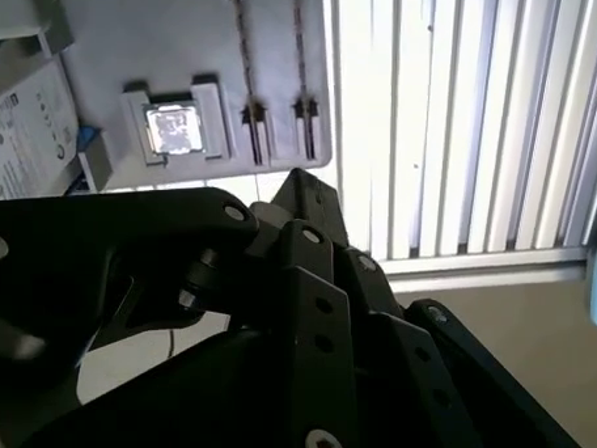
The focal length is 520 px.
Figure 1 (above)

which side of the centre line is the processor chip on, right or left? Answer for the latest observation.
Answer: Left
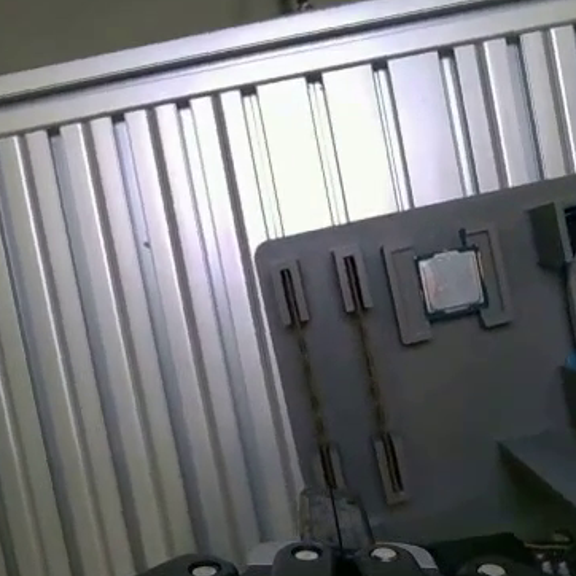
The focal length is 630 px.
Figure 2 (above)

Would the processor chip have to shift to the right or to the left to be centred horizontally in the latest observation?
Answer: Left
